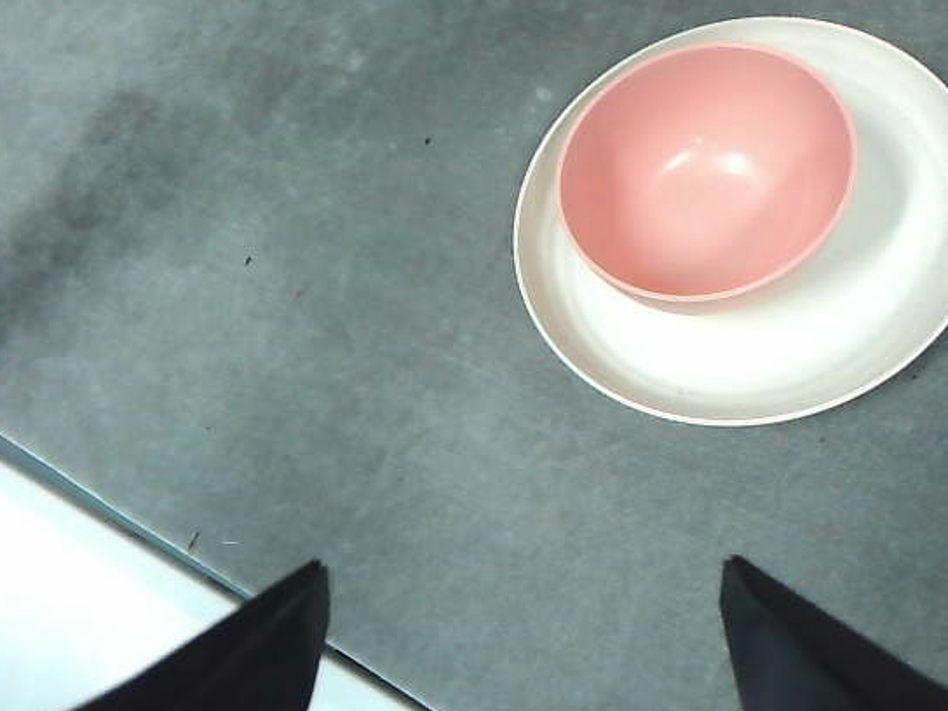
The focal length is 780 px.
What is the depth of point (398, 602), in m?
0.369
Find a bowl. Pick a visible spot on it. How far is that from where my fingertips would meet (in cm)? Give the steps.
Where the fingertips would meet: pixel (529, 585), depth ≈ 12.3 cm
Bowl: pixel (708, 164), depth ≈ 39.3 cm
Ahead = object depth − fingertip depth = 39.3 − 12.3 = 27.0 cm
Right of the fingertips ≈ 9.1 cm
Down from the fingertips ≈ -14.5 cm
Straight-line distance = √(ahead² + right² + down²) = √(27.0² + 9.1² + (-14.5)²) = 32.0 cm
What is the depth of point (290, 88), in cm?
49.9
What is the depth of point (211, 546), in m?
0.408
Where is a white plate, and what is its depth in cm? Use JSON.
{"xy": [785, 351], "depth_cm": 35.0}
